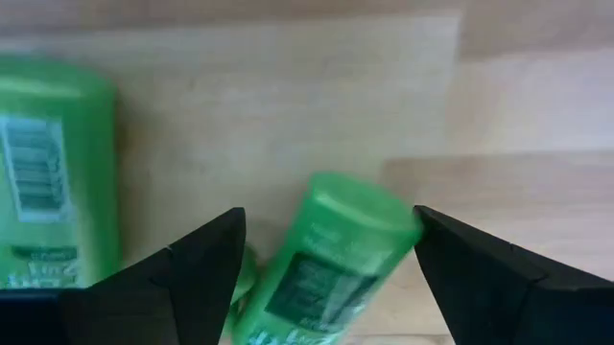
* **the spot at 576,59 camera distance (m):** 0.092
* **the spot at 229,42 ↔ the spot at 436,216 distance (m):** 0.081
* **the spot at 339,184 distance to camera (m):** 0.099
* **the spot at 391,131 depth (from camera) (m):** 0.103
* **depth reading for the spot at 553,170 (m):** 0.107
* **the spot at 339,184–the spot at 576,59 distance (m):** 0.079
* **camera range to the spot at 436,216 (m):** 0.095
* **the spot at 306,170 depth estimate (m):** 0.110
